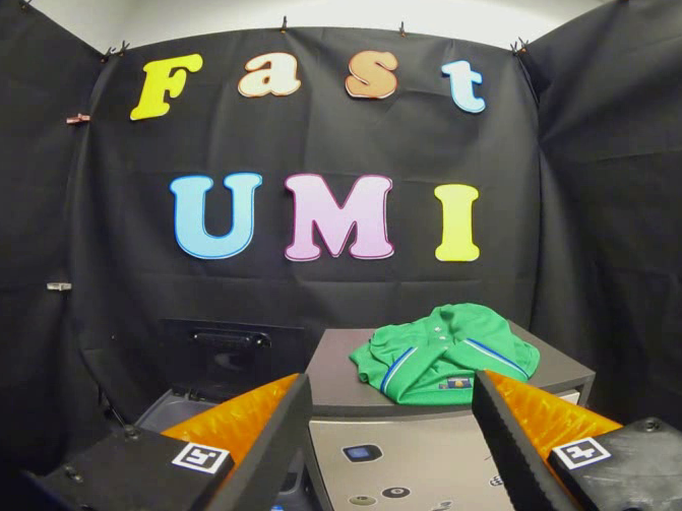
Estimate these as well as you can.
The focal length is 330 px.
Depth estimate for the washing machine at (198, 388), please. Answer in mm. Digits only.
660
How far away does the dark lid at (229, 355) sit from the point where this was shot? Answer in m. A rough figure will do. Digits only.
0.66
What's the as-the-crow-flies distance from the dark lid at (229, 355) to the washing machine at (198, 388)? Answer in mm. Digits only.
142
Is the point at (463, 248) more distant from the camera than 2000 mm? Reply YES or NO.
NO
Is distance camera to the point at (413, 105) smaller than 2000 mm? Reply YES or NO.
YES
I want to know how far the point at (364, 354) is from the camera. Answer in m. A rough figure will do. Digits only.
0.46
